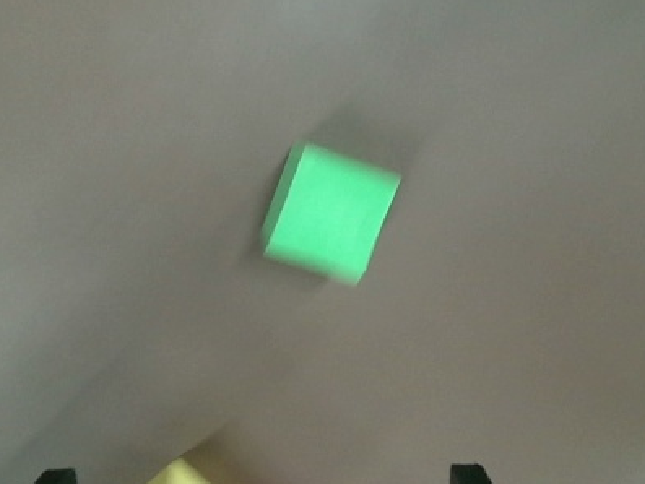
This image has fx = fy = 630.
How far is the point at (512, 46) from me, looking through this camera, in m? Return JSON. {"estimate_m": 0.420}
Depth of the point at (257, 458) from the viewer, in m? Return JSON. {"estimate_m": 0.461}
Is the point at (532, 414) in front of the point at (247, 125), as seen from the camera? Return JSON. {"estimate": false}
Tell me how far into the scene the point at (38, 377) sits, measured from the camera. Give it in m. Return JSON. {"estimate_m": 0.422}
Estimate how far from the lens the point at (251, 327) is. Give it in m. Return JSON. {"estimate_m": 0.436}
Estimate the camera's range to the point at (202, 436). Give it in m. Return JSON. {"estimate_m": 0.450}
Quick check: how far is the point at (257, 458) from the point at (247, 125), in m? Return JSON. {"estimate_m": 0.241}
